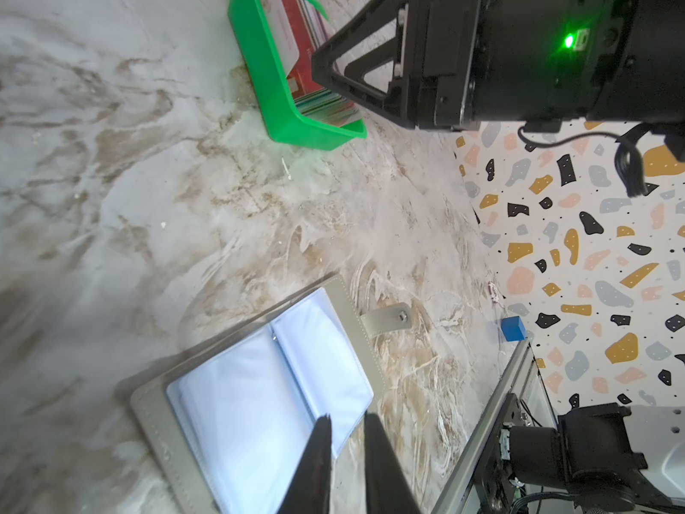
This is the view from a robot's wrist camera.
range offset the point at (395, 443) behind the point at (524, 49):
107 millimetres.
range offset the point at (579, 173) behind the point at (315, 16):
298 millimetres.
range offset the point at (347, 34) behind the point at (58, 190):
35 millimetres.
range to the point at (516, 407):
440 millimetres.
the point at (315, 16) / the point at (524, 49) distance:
195 millimetres.
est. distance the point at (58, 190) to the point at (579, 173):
736 millimetres.
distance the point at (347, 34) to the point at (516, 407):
512 millimetres.
